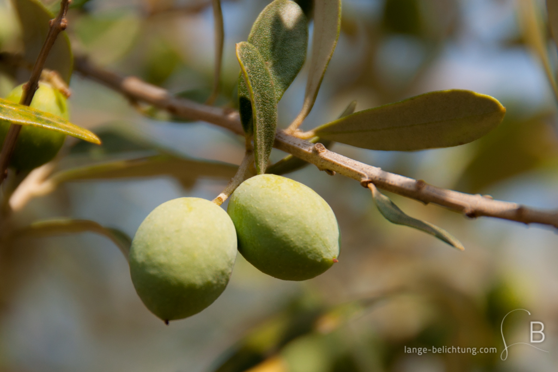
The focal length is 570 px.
The olive fruit located at [183, 256] less wide than 0.87 centimeters?
no
Sanity check: how long is the green leaf located at [419, 121] really, in centimeters?
3.7 centimeters
Checking: how far is the green leaf located at [419, 121] from my camera right now, in centimeters?
11.3 centimeters
gripper aperture needed for the fruit stalk located at [237, 177], in centimeters?
0.2 centimeters
need width of the green leaf located at [419, 121]
(in centimeters)
1.0 centimeters
